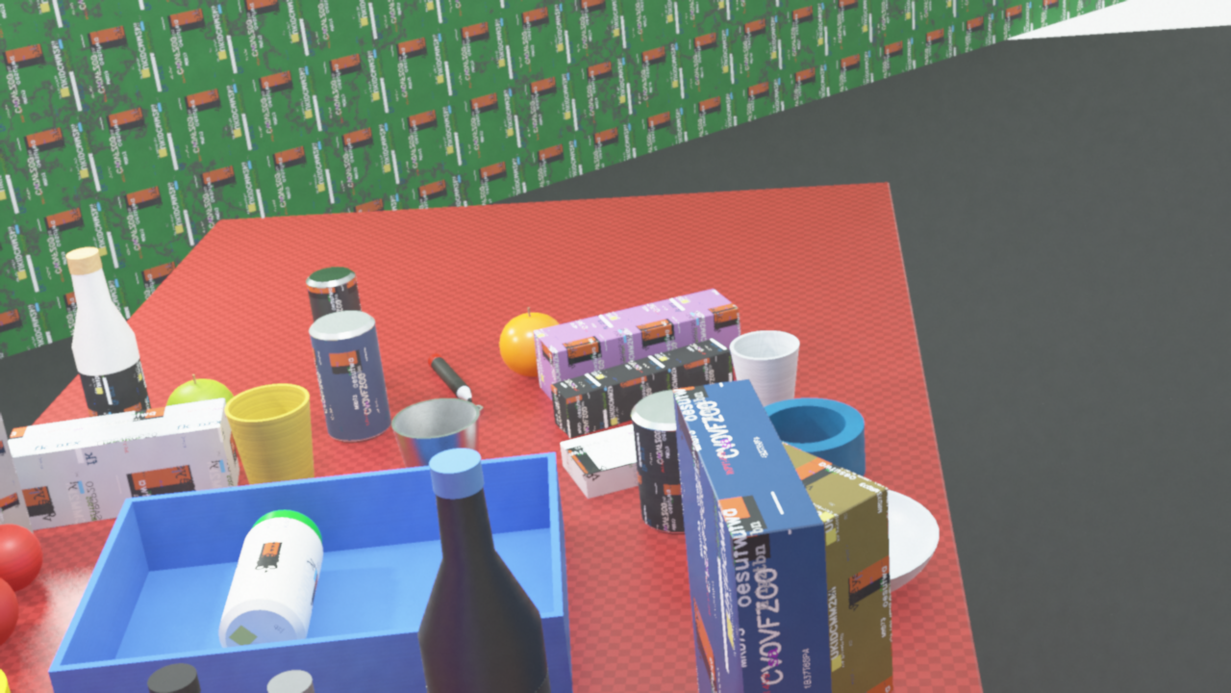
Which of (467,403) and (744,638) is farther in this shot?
(467,403)

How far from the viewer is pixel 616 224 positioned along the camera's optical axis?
217.6 centimetres

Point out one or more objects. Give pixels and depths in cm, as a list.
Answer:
- bottle (476, 597): 95.4 cm
- marker (450, 377): 173.6 cm

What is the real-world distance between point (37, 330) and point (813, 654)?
328.0 centimetres

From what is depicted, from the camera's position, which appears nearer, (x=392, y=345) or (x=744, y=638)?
(x=744, y=638)

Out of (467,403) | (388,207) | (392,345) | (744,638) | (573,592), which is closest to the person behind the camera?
(744,638)

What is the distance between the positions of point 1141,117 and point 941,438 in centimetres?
207.2

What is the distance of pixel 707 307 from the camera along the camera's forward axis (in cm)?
171.8

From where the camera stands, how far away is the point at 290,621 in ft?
4.15

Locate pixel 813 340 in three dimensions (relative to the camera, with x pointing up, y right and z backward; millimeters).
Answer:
(7, 217, -1777)

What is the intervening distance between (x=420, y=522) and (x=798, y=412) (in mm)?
370

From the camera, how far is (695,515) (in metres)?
1.05

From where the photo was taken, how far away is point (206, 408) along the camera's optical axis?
1.57 metres

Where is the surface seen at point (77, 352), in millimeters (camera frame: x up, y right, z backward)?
(-6, -525, -1576)

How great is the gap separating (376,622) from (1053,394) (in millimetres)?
2102

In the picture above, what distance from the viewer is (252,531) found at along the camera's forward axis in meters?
1.37

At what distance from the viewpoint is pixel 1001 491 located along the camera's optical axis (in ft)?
9.29

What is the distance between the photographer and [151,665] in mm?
1189
